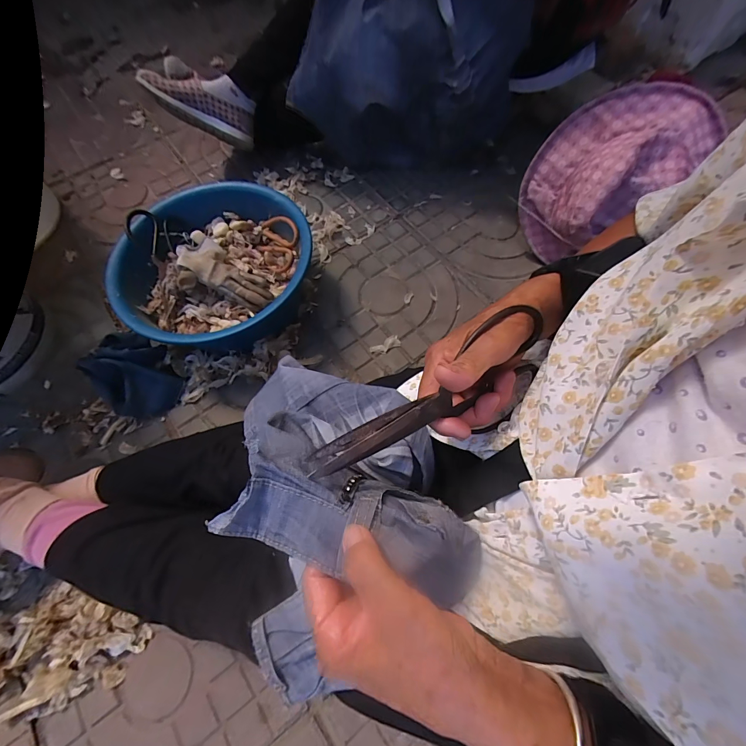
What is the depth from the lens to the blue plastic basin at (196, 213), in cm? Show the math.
Edges: (105, 268), (309, 266)
Real size across the view ≈ 37.7 cm
Apparent size = √((309 - 105)² + (268 - 266)²) = 204 px
Focal length ≈ 350 px
Depth = focal length × real size / apparent size = 350 × 37.7 / 204 = 64.7 cm
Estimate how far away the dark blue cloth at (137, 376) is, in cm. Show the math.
Edges: (105, 337), (166, 413)
Real size across the view ≈ 16.9 cm
Apparent size = √((166 - 105)² + (413 - 337)²) = 97 px
Depth = focal length × real size / apparent size = 350 × 16.9 / 97 = 61.0 cm
